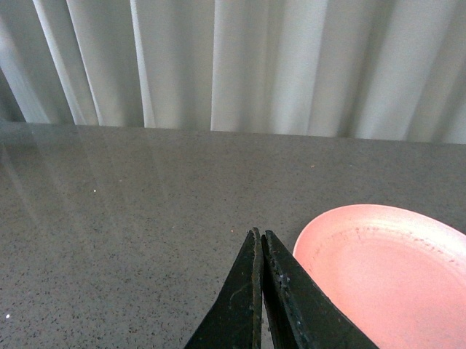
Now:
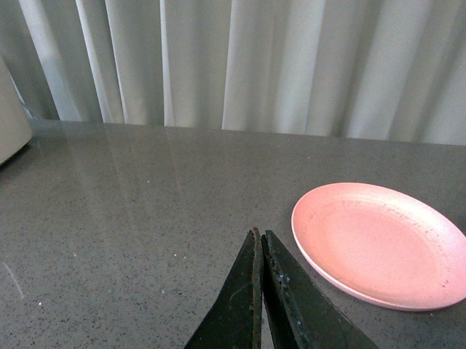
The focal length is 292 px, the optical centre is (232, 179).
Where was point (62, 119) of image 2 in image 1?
[28, 121]
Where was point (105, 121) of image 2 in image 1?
[76, 123]
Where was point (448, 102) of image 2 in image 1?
out of view
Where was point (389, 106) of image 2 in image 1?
[407, 101]
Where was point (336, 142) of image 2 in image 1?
[344, 144]
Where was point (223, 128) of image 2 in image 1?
[212, 129]
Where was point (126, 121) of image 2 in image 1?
[100, 122]
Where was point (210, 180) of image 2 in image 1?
[192, 199]
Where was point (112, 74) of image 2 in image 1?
[79, 68]
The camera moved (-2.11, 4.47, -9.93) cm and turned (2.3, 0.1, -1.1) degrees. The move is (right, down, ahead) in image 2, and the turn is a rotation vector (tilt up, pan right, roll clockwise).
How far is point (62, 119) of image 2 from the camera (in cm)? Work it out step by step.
Match in image 1: (28, 121)
Lens distortion: small
Corrected for the turn = (28, 121) rotated by (-2.3, -0.1, 1.1) degrees = (30, 129)
Disparity in x = 30 - 62 = -32 px
Pixels from centre = 30 - 232 = -202 px
Depth = (focal length * move right - pixels from centre * move ahead) / disparity = (292 * (-2.11) - (-202) * (-9.93)) / (-32) = (-616.12 - 2005.86) / (-32) = -2621.98 / (-32) = 81.9 cm
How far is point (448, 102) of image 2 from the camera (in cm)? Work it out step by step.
Match in image 1: out of view, so can't triangulate
Estimated depth: about 64.2 cm
